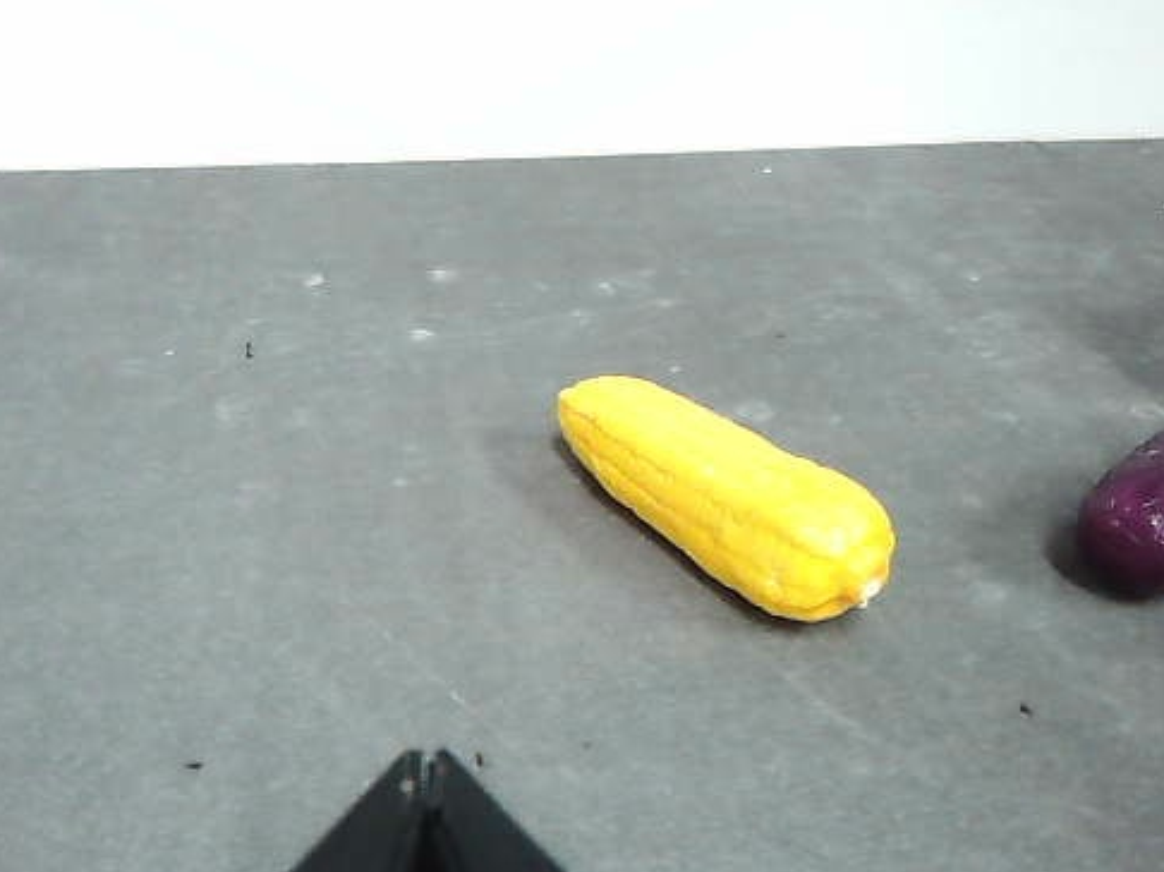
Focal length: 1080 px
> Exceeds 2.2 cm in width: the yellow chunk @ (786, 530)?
yes
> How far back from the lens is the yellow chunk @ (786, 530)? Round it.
roughly 30 cm
